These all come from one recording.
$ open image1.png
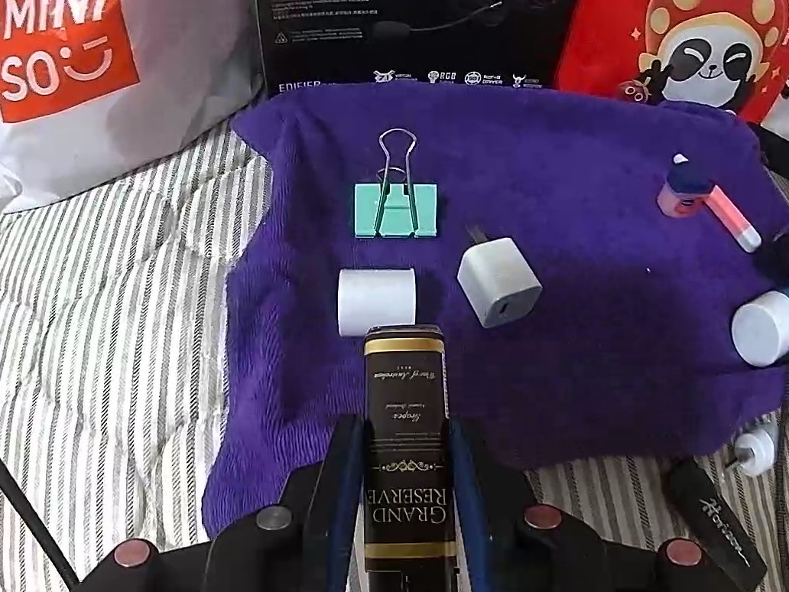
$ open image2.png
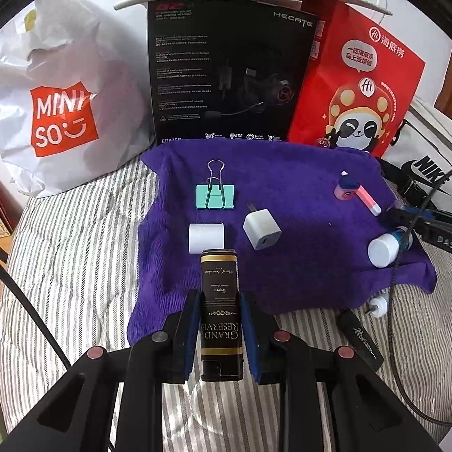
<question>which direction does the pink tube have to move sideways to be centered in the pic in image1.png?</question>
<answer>left</answer>
